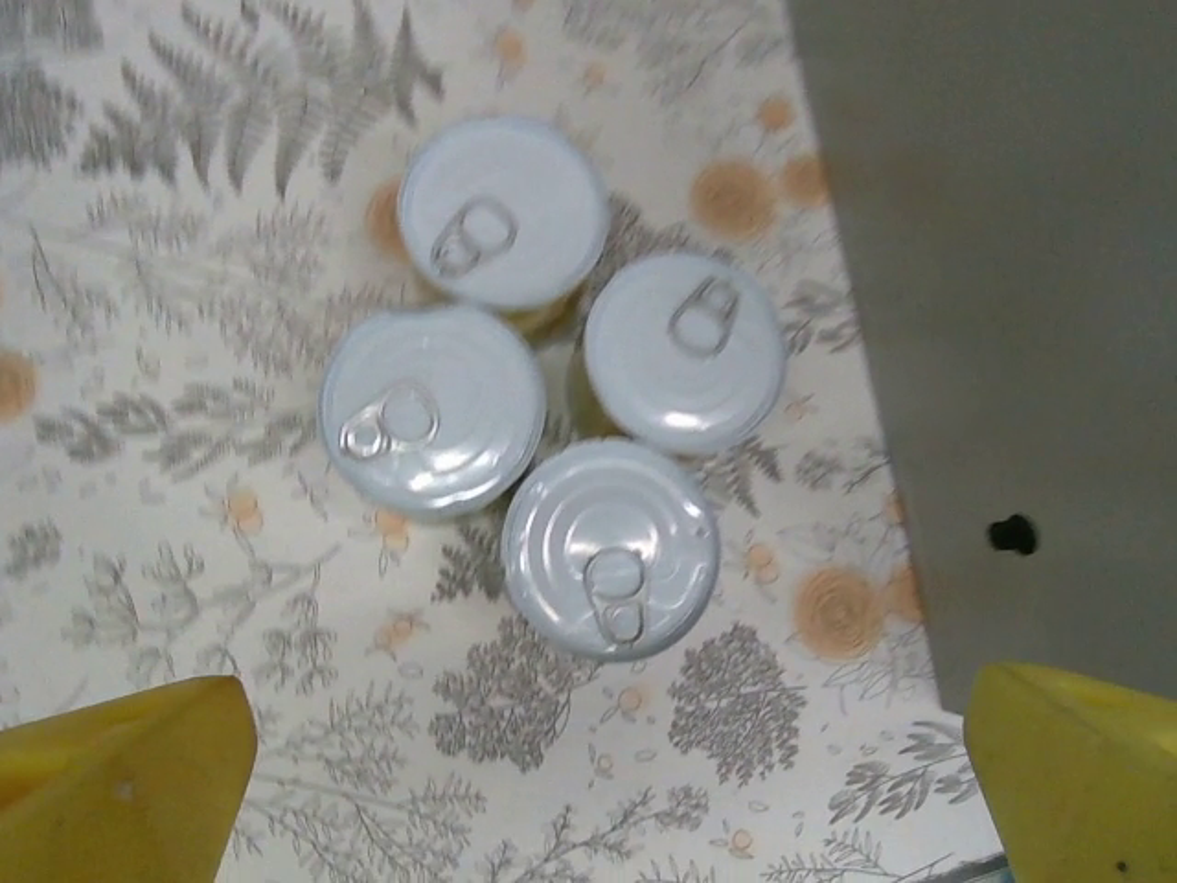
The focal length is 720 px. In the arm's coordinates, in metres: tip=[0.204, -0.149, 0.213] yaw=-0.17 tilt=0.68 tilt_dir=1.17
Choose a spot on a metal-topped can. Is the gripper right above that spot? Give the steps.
Metal-topped can: at (611, 534)
Where the gripper would land: (517, 629)
Error right in the picture ≈ 0.027 m
Error up in the picture ≈ 0.033 m
Picture right, in the arm's axes = (cos(yaw), sin(yaw)) = (cos(-0.17), sin(-0.17)) = (0.986, -0.169)
Picture up, in the arm's axes = (-sin(yaw), cos(yaw)) = (0.169, 0.986)
Move = error right * picture right + error up * picture up = 0.027 * (0.986, -0.169) + 0.033 * (0.169, 0.986) = (0.032, 0.028) m
Goal = tip + move = (0.204, -0.149) + (0.032, 0.028) = (0.236, -0.121) m
Distance to move = sqrt(0.032^2 + 0.028^2) = 0.043 m
Lined up (within 0.02 m)? 0.043 >= 0.02, so no
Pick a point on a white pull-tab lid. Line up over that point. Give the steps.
White pull-tab lid: at (685, 344)
Where the gripper would land: (517, 629)
Error right in the picture ≈ 0.055 m
Error up in the picture ≈ 0.101 m
Picture right, in the arm's axes = (cos(yaw), sin(yaw)) = (cos(-0.17), sin(-0.17)) = (0.986, -0.169)
Picture up, in the arm's axes = (-sin(yaw), cos(yaw)) = (0.169, 0.986)
Move = error right * picture right + error up * picture up = 0.055 * (0.986, -0.169) + 0.101 * (0.169, 0.986) = (0.071, 0.090) m
Goal = tip + move = (0.204, -0.149) + (0.071, 0.090) = (0.275, -0.059) m
Distance to move = sqrt(0.071^2 + 0.090^2) = 0.115 m
Lined up before moving (within 0.02 m)? 0.115 >= 0.02, so no
